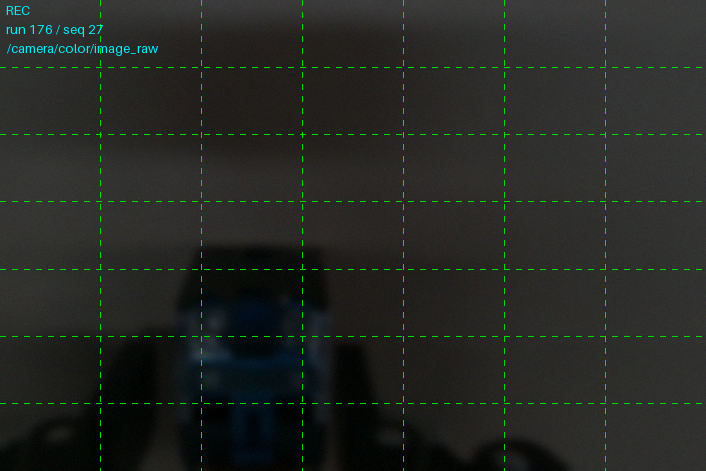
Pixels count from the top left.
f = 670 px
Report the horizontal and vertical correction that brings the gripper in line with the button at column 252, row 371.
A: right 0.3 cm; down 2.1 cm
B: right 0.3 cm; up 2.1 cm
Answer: B
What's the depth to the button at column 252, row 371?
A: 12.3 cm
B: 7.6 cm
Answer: A
